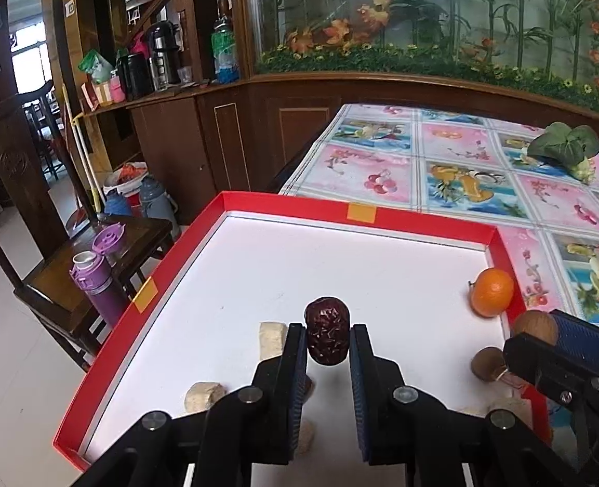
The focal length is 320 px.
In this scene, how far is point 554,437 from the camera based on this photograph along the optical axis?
12.2 cm

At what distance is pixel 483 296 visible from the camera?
7.50 inches

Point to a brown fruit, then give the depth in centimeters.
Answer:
[487,363], 15.9 centimeters

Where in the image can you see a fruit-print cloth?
[591, 221]

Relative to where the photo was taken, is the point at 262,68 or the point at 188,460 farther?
the point at 262,68

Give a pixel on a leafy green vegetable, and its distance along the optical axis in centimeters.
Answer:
[565, 148], 36.6 centimeters

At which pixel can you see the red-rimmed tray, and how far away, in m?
(362, 212), 0.276 m

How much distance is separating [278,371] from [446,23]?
4.692 ft

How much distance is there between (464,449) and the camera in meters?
0.057

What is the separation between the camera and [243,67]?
4.137ft

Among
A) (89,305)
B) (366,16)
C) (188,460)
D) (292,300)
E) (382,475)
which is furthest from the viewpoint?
(366,16)

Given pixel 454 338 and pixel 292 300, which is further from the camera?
pixel 292 300

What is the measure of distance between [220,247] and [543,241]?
32.4cm

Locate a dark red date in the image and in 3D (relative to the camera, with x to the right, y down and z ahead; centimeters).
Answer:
(327, 329), at (1.0, 3.1, 11.3)

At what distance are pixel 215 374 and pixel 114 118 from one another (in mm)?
2004

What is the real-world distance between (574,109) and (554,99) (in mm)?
105

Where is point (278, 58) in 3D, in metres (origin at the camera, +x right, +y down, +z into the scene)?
(-0.108, -0.820, 1.260)

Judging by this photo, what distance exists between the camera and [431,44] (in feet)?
3.497

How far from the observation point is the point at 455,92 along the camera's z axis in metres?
1.068

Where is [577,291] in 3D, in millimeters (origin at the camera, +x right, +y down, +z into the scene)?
(253, 43, 209)

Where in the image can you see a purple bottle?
[95,284]

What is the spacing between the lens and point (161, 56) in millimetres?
1371

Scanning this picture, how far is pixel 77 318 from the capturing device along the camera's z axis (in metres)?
0.587
